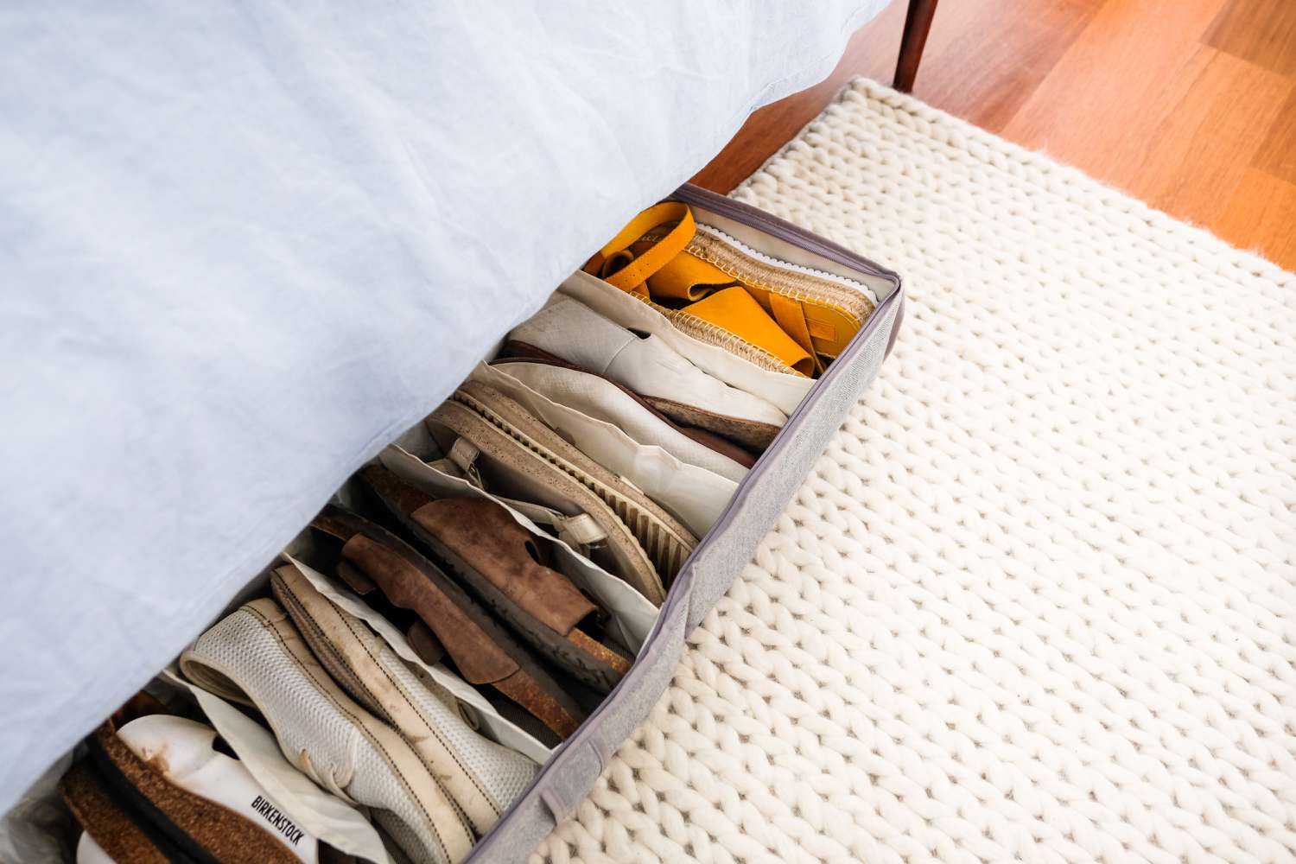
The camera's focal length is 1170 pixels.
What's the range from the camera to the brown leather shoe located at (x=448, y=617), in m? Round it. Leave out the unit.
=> 0.84
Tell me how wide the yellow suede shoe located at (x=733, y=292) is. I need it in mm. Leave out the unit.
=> 91
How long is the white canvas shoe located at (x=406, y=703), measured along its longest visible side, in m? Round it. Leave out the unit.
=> 0.23
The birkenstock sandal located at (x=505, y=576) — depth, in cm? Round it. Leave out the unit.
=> 84
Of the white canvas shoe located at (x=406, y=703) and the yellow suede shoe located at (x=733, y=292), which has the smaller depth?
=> white canvas shoe
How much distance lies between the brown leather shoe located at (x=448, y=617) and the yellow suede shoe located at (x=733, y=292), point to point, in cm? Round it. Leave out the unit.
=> 41
